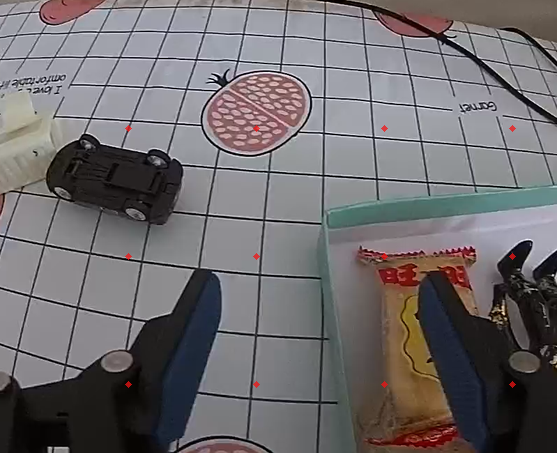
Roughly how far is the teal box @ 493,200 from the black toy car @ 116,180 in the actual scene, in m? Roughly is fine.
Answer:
Looks like 0.18 metres.
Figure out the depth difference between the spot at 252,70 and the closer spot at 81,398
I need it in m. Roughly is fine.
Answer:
That's about 0.20 metres.
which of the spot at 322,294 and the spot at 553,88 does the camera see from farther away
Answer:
The spot at 553,88, I'd say.
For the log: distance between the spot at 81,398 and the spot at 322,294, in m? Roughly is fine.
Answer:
It comes to 0.14 metres.
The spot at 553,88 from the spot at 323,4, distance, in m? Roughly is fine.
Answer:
Around 0.20 metres, point to point.
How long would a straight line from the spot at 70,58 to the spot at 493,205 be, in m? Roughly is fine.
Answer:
approx 0.30 metres
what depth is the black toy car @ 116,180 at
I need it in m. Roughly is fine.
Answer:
0.20 metres.
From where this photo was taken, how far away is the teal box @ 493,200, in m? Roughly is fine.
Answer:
Approximately 0.19 metres.
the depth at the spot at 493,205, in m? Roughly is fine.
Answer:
0.19 metres from the camera.
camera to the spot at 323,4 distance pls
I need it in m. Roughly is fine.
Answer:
The spot at 323,4 sits about 0.30 metres away.
